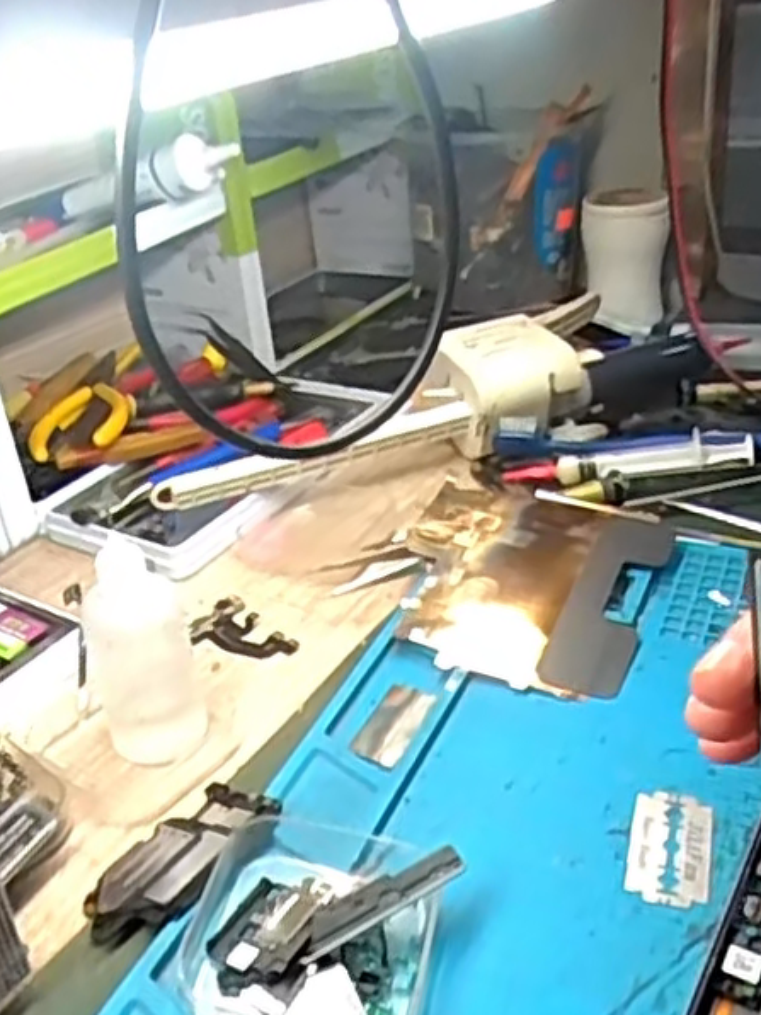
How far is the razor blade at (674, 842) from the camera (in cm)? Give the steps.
Edges: (668, 791), (668, 907)
Physical size ~ 3.4 cm
Size in pixels = 907 - 791 = 116 px
Focal length ~ 1030 px
Depth = focal length * physical size / size in pixels = 1030 * 3.4 / 116 = 30.2 cm
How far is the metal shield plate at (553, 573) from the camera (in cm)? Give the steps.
Edges: (421, 519), (661, 572)
Physical size ~ 9.9 cm
Size in pixels = sqrt((661 - 421)**2 + (572 - 519)**2) = 246 px
Depth = focal length * physical size / size in pixels = 1030 * 9.9 / 246 = 41.5 cm
